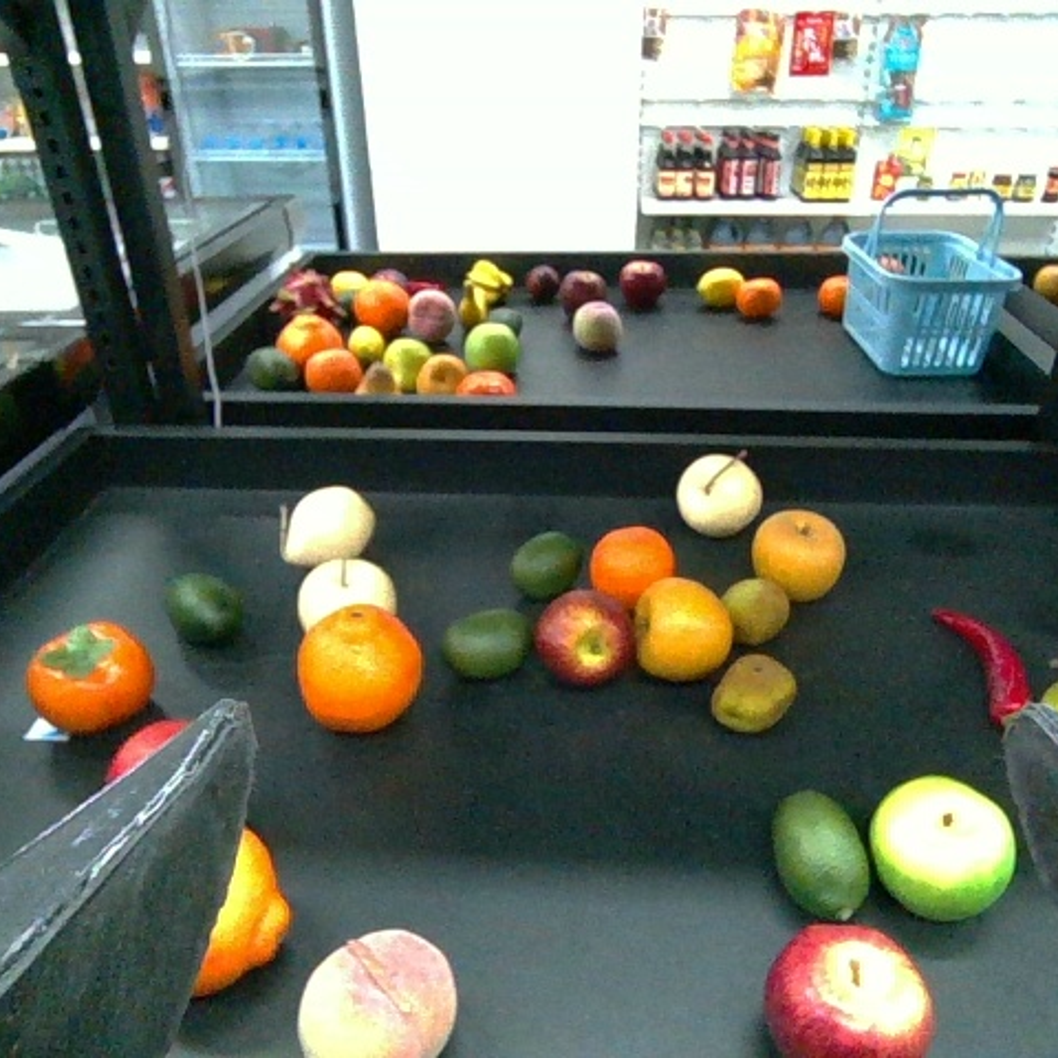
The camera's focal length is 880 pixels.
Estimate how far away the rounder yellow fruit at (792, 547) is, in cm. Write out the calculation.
Actual size ~ 9.3 cm
Endpoints: (759, 523), (838, 579)
Size in pixels = sqrt((838 - 759)**2 + (579 - 523)**2) = 97 px
Depth = focal length * actual size / size in pixels = 880 * 9.3 / 97 = 84.4 cm
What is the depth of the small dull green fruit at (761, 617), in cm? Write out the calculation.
Actual size ~ 5.9 cm
Endpoints: (748, 577), (769, 640)
Size in pixels = sqrt((769 - 748)**2 + (640 - 577)**2) = 66 px
Depth = focal length * actual size / size in pixels = 880 * 5.9 / 66 = 78.7 cm
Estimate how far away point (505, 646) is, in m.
0.743
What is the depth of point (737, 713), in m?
0.686
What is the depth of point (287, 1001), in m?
0.507
